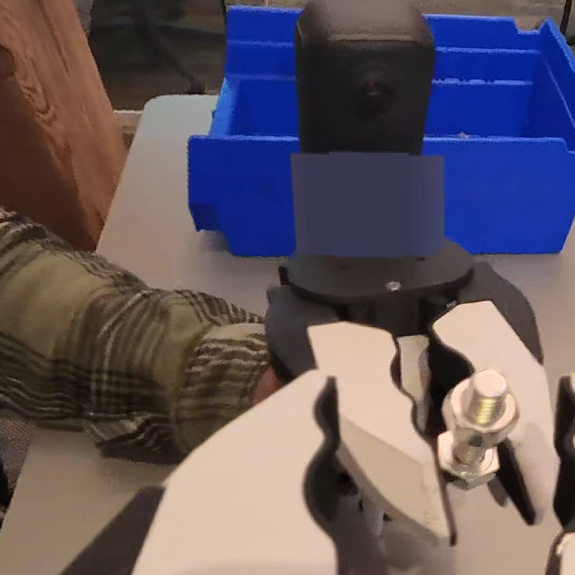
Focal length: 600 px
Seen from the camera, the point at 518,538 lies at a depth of 11.4 in.
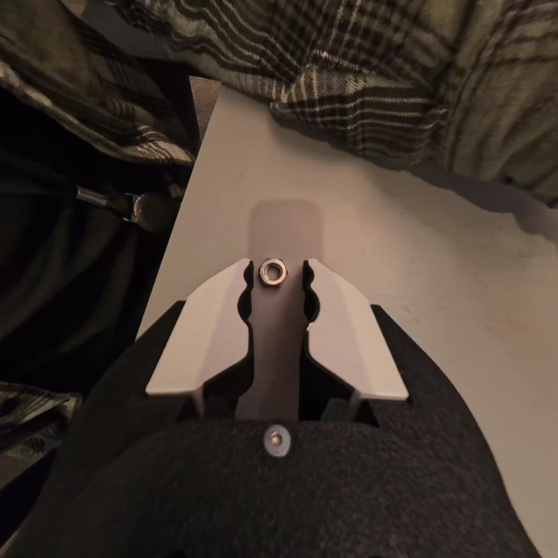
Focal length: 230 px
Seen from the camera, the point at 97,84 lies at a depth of 5.8 in.
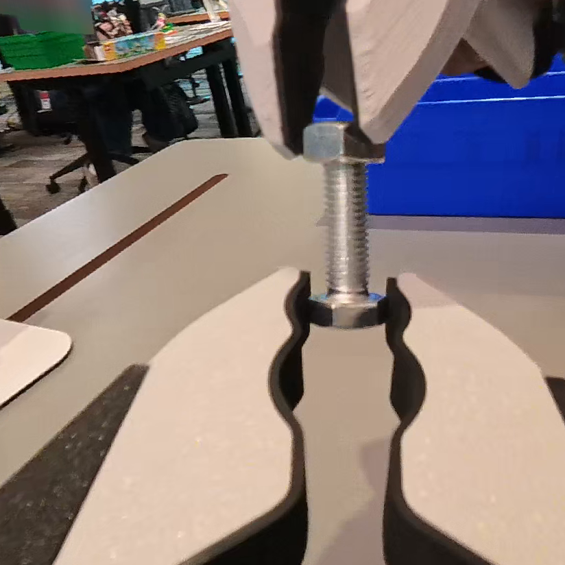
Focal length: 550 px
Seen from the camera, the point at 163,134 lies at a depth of 123.7 in.
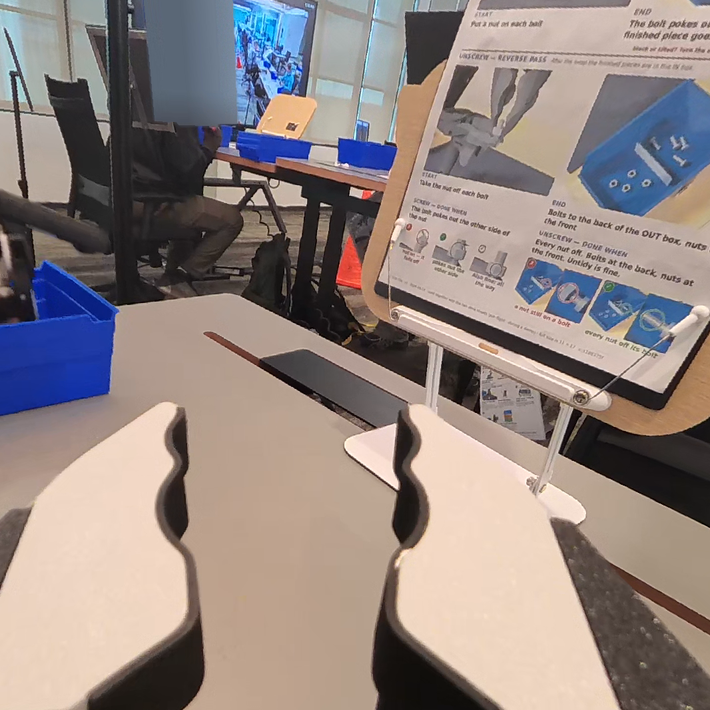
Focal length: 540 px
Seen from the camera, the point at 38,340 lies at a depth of 20.2 in.
